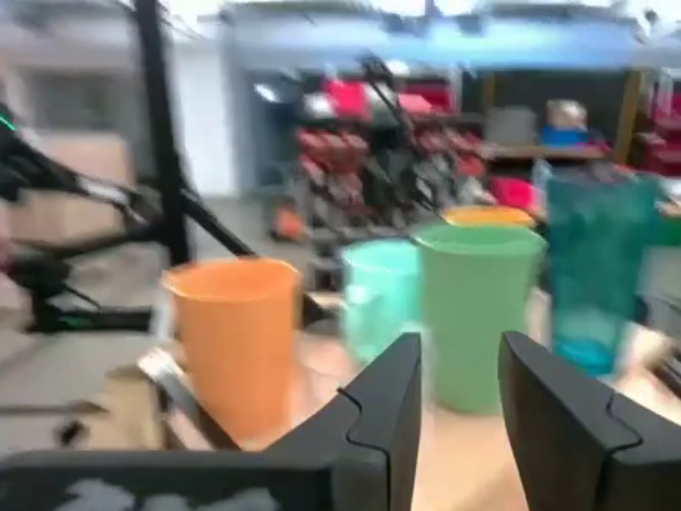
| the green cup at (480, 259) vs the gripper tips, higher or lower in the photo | Higher |
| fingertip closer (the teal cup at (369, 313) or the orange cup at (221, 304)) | The orange cup |
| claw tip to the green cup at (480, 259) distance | 18.9 cm |
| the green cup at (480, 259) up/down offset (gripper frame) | Down by 4.2 cm |
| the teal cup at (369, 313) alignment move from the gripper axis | Left by 4.4 cm, then down by 10.6 cm |
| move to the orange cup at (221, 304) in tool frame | Left by 12.0 cm, then down by 6.0 cm, then forward by 15.4 cm |
